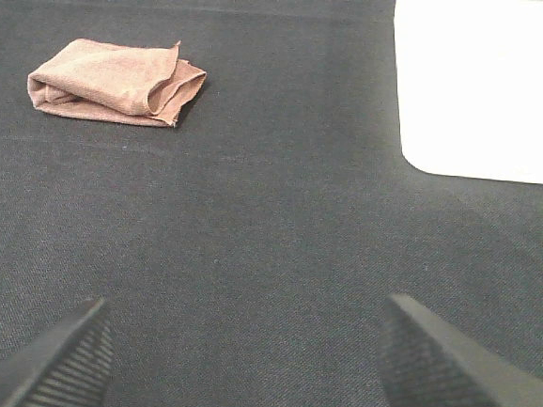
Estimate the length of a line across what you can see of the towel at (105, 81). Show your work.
Actual span ≈ 19.0 cm
Edges: (27, 79), (200, 85)
Span in the image = √((200 − 27)² + (85 − 79)²) = 173 px
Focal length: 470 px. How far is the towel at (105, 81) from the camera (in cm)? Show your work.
Depth = focal length × actual span ÷ span in the image = 470 × 19.0 ÷ 173 = 51.6 cm
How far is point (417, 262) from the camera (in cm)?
41.1
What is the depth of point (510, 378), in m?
0.079
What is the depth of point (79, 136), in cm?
52.3
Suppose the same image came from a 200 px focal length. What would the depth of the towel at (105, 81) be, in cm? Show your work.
Depth = focal length × actual span ÷ span in the image = 200 × 19.0 ÷ 173 = 22.0 cm
